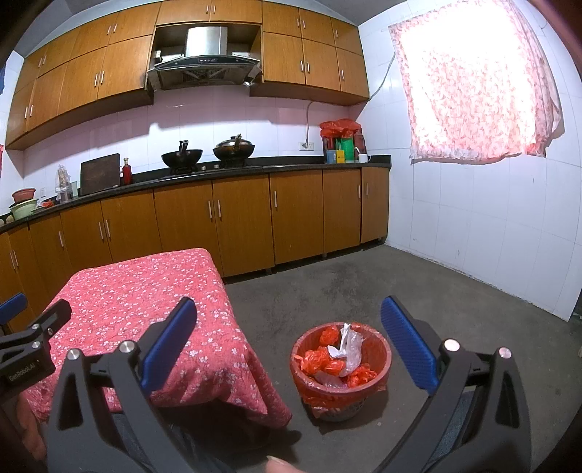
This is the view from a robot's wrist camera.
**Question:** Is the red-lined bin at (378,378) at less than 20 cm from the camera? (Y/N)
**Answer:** N

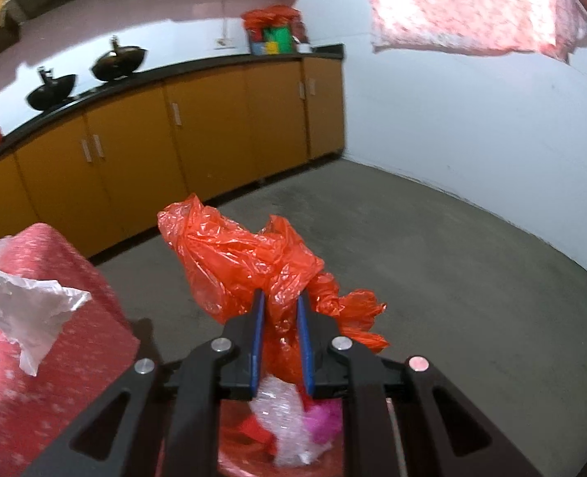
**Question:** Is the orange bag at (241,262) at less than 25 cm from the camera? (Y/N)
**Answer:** Y

